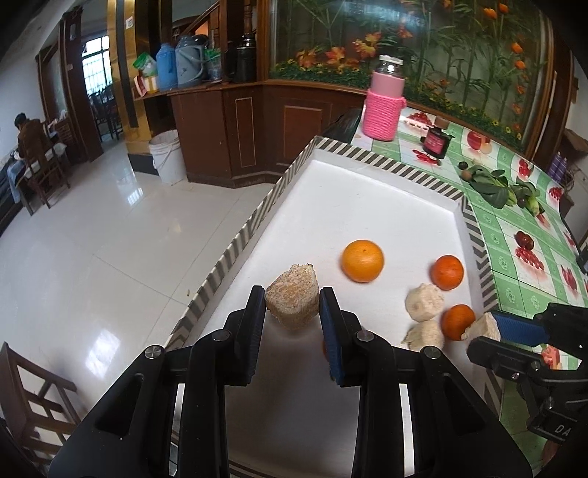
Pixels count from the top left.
(1) Sweeping upward from the bottom border of the picture, would the dark jar be reached before the rough beige chunk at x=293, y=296?
Solution: No.
(2) If the arm is centered on the rough beige chunk and needs to be centered on the pink bottle at x=384, y=100, does it move left or right in the camera view?
Solution: Right.
(3) With pixel rows counted downward from the top edge, which has the larger row number, the dark jar or the rough beige chunk?
Solution: The rough beige chunk.
(4) Which way, right or left in the image, would the rough beige chunk be shoved if the dark jar were pushed straight into it?
Solution: Left.
(5) With only the camera's flash lighting them and equally reflective surfaces, which should I tell someone will look dimmer, the pink bottle at x=384, y=100 or the rough beige chunk?
Solution: The pink bottle.
(6) If a function returns true when its first argument is farther from the camera, does `check(the pink bottle at x=384, y=100, the rough beige chunk)` return true?
Solution: Yes.
